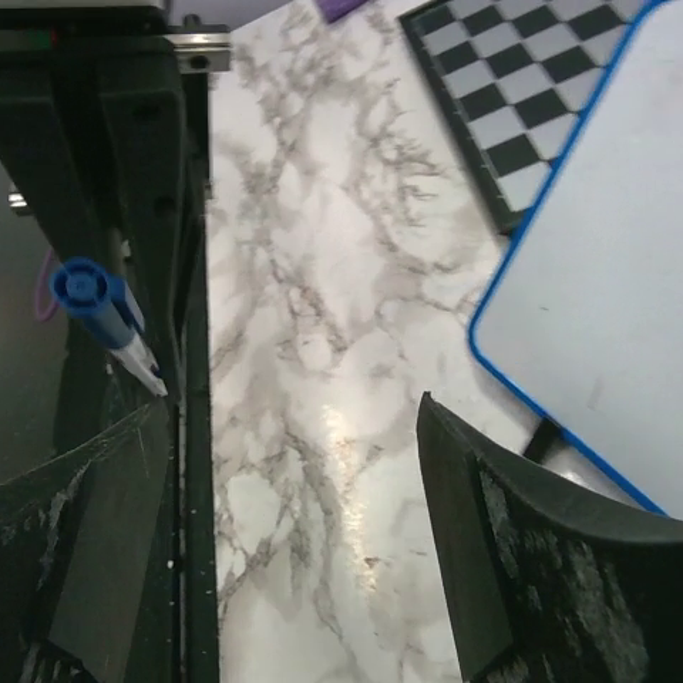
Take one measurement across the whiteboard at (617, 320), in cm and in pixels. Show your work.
Actual span ≈ 21.5 cm
Opposite edges: (617, 53), (617, 481)
Span in the image = 481 − 53 = 428 px
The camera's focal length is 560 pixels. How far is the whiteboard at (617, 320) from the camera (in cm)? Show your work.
Distance = focal length × actual span ÷ span in the image = 560 × 21.5 ÷ 428 = 28.1 cm
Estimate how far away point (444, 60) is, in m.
0.51
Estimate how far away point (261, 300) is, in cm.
48.4
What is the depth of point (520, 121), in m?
0.44
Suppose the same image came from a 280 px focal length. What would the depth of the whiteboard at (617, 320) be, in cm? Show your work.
Distance = focal length × actual span ÷ span in the image = 280 × 21.5 ÷ 428 = 14.1 cm
